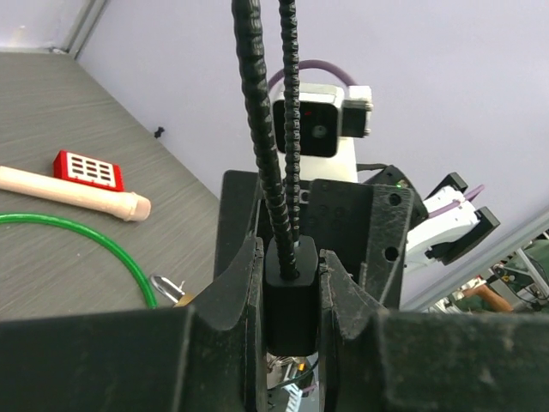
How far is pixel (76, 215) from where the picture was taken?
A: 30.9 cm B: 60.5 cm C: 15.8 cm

B

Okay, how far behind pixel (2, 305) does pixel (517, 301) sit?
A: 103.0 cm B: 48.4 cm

B

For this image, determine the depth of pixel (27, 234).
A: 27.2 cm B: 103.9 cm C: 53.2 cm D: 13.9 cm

C

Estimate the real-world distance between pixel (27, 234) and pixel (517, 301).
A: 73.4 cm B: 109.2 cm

B

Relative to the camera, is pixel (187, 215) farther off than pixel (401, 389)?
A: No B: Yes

B

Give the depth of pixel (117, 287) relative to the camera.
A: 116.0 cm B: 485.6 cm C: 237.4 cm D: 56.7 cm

D

